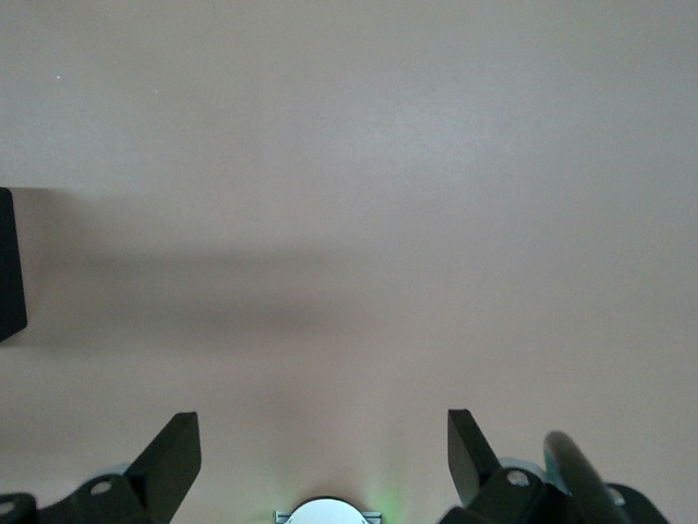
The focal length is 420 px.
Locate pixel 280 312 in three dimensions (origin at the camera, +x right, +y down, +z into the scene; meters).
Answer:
(-0.112, 0.077, 0.668)

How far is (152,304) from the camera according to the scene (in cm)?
66.8

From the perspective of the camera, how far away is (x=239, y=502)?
2.404ft

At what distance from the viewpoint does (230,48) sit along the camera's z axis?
1.960 ft

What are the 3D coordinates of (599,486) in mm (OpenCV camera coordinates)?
(64, 58, 108)

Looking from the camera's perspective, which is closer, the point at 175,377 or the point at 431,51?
the point at 431,51

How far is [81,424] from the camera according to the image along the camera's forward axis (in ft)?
2.319

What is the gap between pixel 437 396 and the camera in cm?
69.3

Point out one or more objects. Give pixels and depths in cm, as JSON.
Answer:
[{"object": "box", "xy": [10, 263], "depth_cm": 62.7}]

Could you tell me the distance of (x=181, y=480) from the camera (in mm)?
134

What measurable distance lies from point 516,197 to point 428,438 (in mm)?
418

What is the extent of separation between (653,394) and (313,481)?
0.588 meters

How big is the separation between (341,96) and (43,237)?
1.667 feet

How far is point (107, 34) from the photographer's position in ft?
1.953

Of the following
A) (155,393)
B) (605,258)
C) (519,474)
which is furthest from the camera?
(155,393)

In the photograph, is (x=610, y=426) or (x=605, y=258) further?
(x=610, y=426)

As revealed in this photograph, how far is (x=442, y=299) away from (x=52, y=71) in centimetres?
66.7

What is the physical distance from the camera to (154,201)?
638mm
